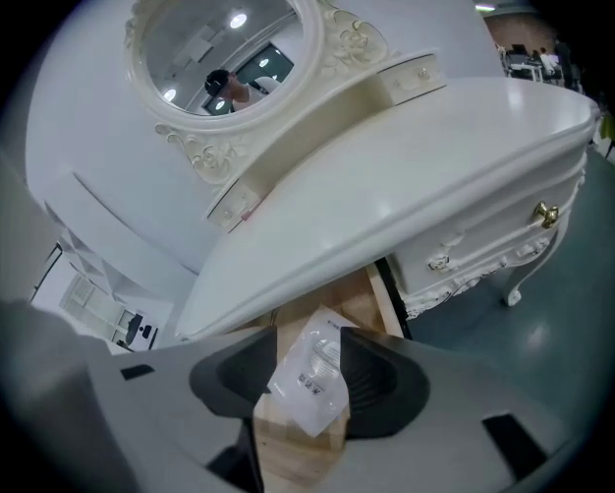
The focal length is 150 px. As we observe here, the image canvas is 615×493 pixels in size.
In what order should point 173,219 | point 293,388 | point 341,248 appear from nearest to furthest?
1. point 341,248
2. point 293,388
3. point 173,219

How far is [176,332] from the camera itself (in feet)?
0.87

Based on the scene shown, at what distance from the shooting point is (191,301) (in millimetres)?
300

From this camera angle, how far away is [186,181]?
45.4 cm

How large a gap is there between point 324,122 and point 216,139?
0.30 meters

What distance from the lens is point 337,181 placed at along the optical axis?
154mm

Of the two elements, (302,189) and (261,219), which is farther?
(261,219)

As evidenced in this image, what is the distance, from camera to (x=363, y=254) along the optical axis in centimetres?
8.8

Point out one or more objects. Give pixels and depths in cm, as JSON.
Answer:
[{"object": "plastic packet", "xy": [312, 384], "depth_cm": 15.7}]

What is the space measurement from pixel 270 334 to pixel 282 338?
7.13 inches

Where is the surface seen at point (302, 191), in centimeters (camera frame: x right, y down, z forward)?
(-0.8, -7.9, 20.7)

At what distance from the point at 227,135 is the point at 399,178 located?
0.46 meters

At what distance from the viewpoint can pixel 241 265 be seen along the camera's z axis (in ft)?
0.63

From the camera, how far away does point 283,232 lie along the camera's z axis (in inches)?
6.31

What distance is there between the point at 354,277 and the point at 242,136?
45.7 cm

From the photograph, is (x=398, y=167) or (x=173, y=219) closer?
(x=398, y=167)

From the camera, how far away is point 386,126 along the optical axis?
176 mm

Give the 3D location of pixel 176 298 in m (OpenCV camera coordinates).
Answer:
(-0.751, 0.289, 0.650)
